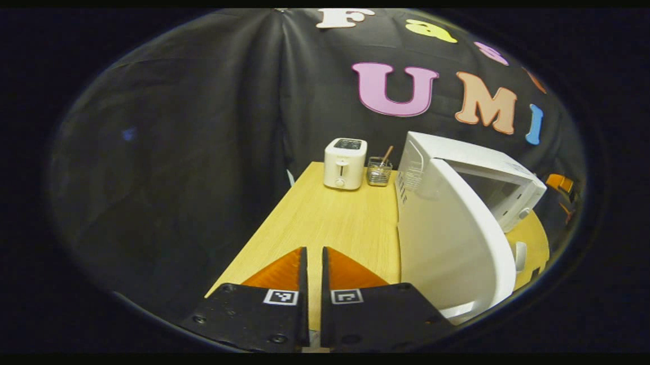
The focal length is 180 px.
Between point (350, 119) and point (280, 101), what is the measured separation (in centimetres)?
32.7

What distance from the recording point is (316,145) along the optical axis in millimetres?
803

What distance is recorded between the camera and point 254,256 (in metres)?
0.352

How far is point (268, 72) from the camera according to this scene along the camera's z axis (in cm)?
57.5

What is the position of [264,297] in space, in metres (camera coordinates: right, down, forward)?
(-0.026, 0.059, 0.063)

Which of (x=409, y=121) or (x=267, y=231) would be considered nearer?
(x=267, y=231)

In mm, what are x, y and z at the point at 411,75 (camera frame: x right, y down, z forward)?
(349, -476, 528)

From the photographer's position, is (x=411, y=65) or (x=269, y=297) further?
(x=411, y=65)

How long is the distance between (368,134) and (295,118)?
325 mm

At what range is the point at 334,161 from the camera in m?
0.556

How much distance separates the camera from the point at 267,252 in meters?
0.365

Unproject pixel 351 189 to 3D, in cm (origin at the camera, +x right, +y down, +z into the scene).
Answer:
(9.3, 2.8, 61.6)

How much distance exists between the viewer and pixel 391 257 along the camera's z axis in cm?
36.0

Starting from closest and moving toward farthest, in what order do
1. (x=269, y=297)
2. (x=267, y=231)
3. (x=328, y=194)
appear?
1. (x=269, y=297)
2. (x=267, y=231)
3. (x=328, y=194)

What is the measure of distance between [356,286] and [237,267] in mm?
339

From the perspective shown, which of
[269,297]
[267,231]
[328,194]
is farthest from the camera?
[328,194]

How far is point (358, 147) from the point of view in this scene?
58.3cm

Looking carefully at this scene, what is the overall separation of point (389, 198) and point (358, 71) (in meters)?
0.566

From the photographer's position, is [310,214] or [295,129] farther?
[295,129]

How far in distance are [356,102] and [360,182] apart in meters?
0.371

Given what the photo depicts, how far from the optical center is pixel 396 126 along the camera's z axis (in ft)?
2.197

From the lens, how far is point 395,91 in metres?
0.591

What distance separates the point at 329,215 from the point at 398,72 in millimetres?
661
